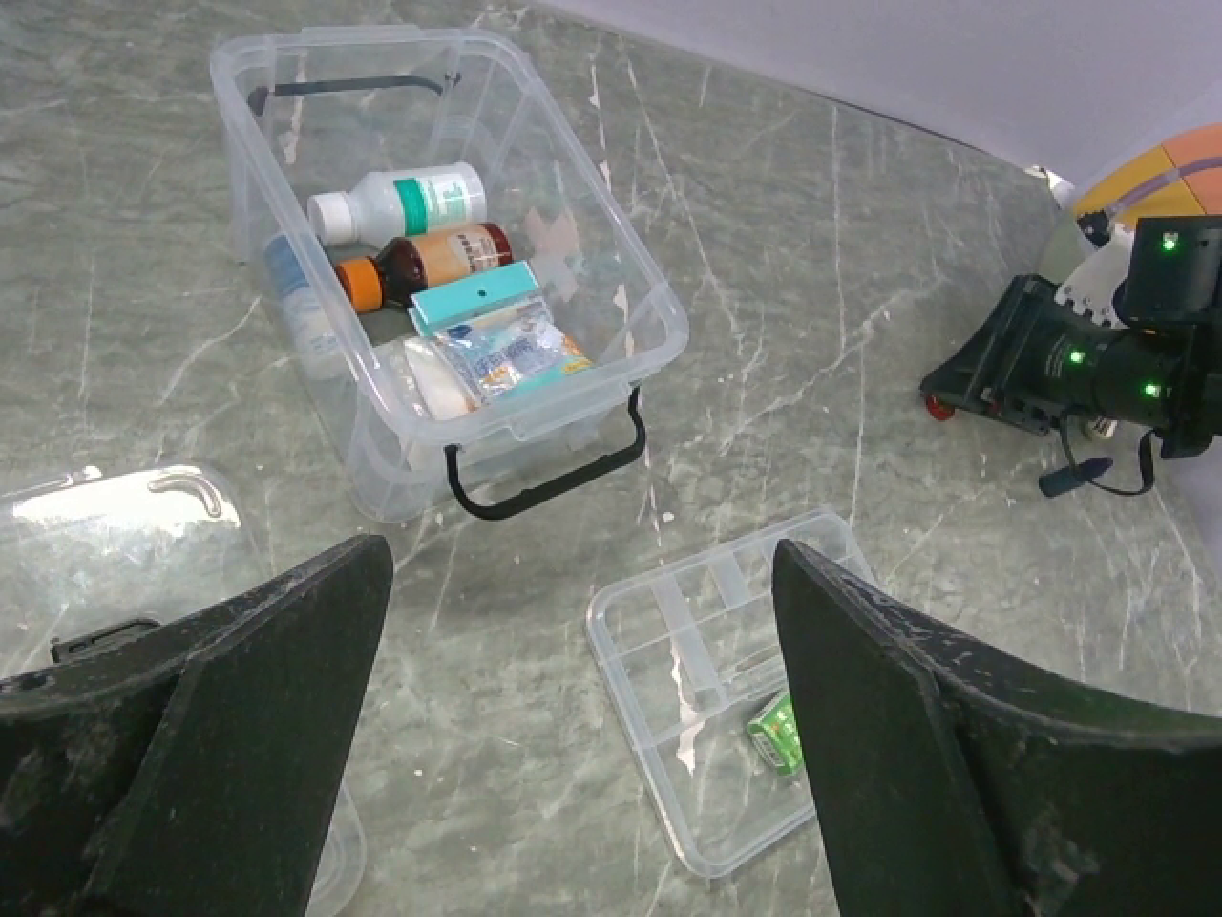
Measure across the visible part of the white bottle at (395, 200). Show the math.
Physical size ≈ 3.8 cm
Opposite edges: (388, 172), (404, 235)
Apparent size = √((404 − 388)² + (235 − 172)²) = 65 px
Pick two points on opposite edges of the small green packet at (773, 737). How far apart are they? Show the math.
Physical size ≈ 4.0 cm
Opposite edges: (766, 705), (782, 774)
Apparent size = √((782 − 766)² + (774 − 705)²) = 71 px
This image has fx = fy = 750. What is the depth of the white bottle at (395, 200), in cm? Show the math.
Distance from the camera = focal length × physical size / apparent size = 750 × 3.8 / 65 = 43.8 cm
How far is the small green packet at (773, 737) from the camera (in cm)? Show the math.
Distance from the camera = focal length × physical size / apparent size = 750 × 4.0 / 71 = 42.3 cm
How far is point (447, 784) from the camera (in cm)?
36.2
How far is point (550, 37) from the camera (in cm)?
61.6
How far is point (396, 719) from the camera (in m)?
0.365
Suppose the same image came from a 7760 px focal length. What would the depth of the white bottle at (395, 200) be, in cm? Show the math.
Distance from the camera = focal length × physical size / apparent size = 7760 × 3.8 / 65 = 453.7 cm
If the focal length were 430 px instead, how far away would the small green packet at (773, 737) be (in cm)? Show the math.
Distance from the camera = focal length × physical size / apparent size = 430 × 4.0 / 71 = 24.2 cm
